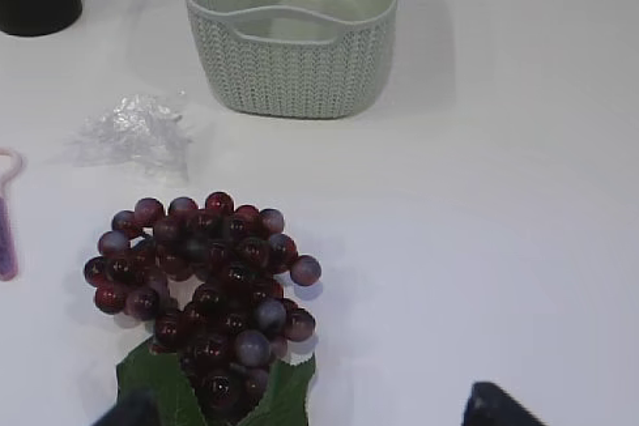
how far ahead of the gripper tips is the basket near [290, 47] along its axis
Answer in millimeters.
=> ~376 millimeters.
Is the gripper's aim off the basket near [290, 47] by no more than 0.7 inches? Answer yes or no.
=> No.
